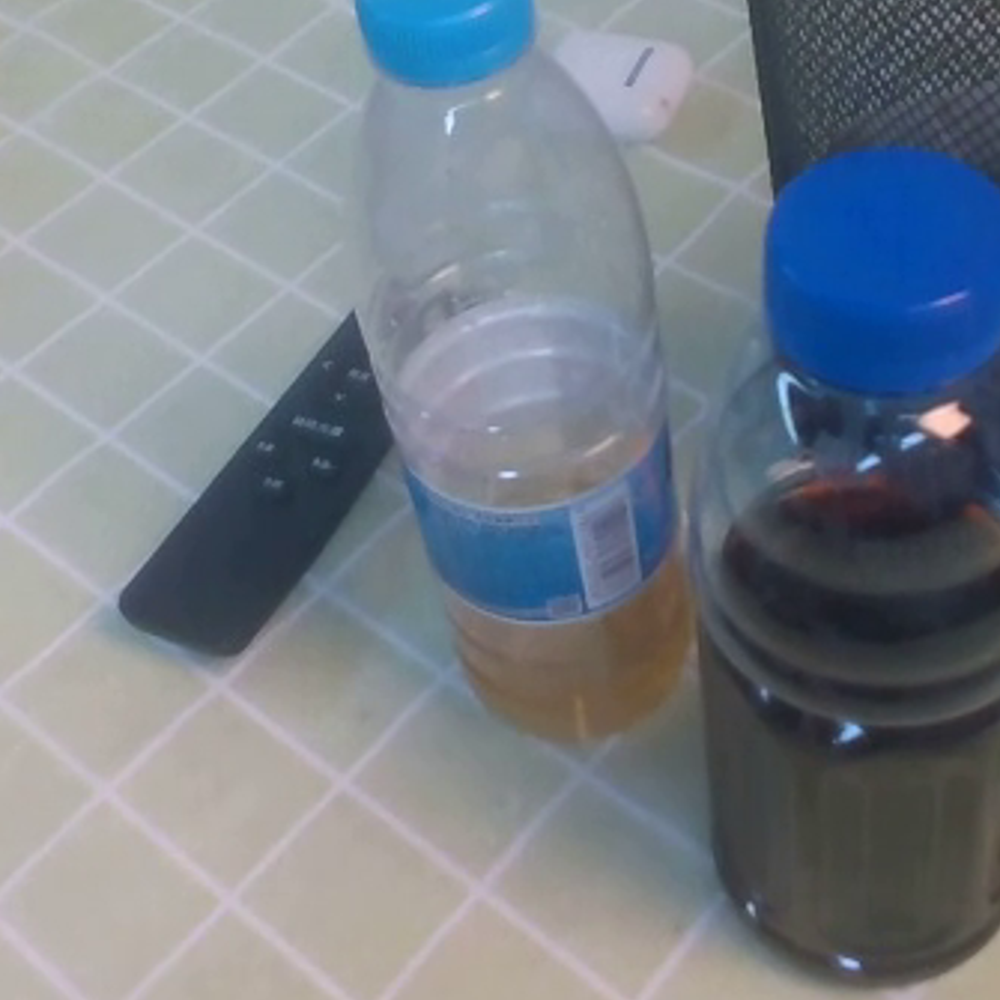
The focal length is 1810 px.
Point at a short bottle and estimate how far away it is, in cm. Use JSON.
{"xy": [508, 308], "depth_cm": 36.0}
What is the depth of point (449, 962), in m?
0.439
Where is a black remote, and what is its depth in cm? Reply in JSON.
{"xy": [261, 520], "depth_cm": 53.1}
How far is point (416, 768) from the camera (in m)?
0.475
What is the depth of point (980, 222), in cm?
30.7
